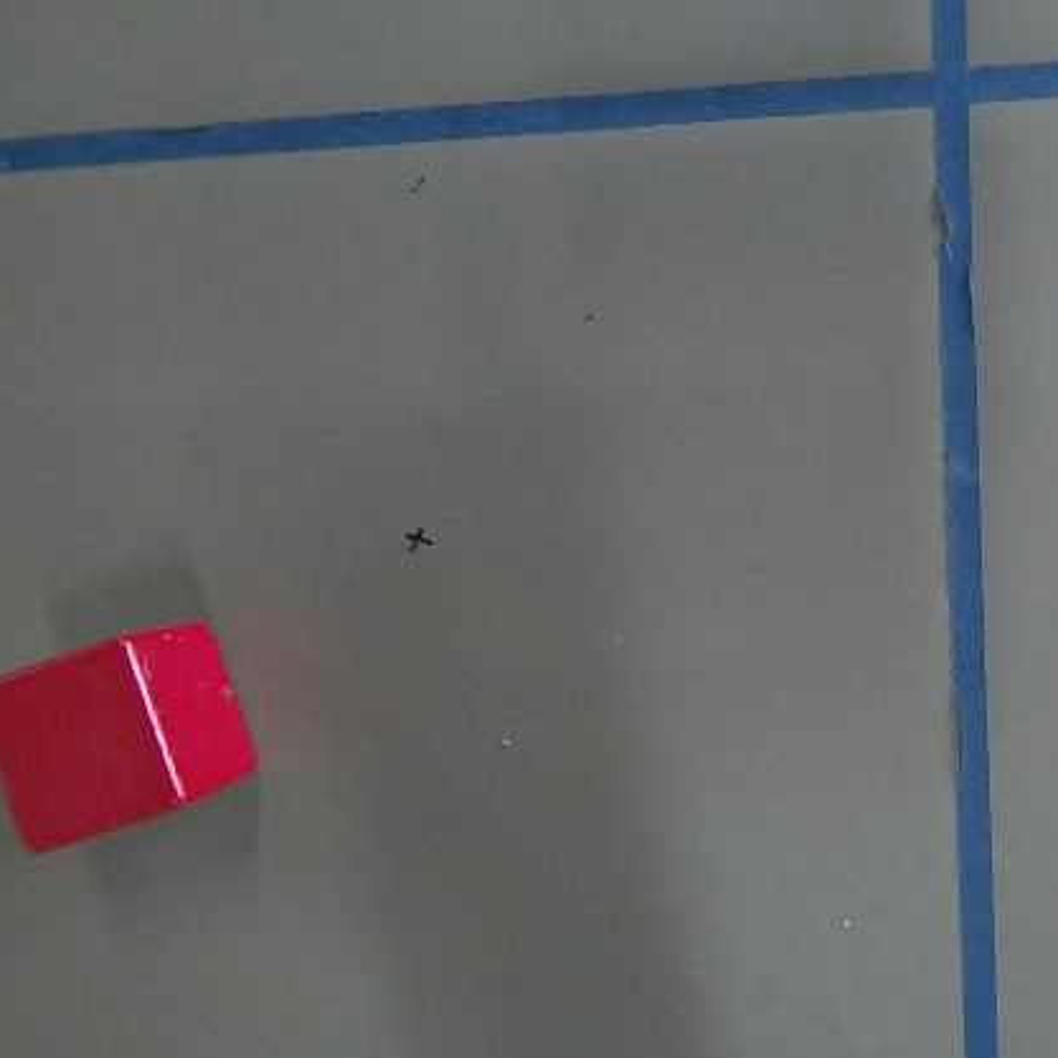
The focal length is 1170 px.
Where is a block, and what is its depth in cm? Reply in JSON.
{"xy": [112, 734], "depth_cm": 31.7}
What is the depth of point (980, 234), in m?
0.346
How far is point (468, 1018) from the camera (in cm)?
37.0
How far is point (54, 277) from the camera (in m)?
0.361
